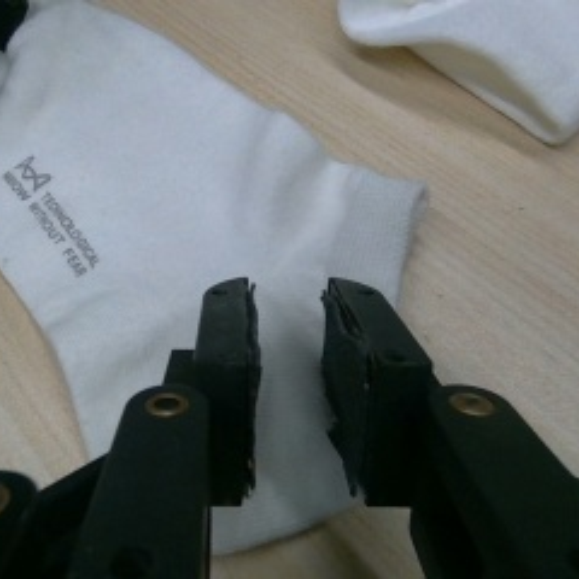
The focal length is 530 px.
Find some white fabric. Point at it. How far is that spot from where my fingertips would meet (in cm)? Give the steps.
Where the fingertips would meet: at (284, 319), depth ≈ 11.2 cm
White fabric: at (138, 189), depth ≈ 14.1 cm
Forward = object depth − fingertip depth = 14.1 − 11.2 = 2.9 cm
Right of the fingertips ≈ -3.7 cm
Down from the fingertips ≈ -3.3 cm
Distance = √(forward² + right² + down²) = √(2.9² + (-3.7)² + (-3.3)²) = 5.7 cm
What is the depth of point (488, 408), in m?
0.07
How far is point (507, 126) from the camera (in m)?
0.14
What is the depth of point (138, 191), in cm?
14.0
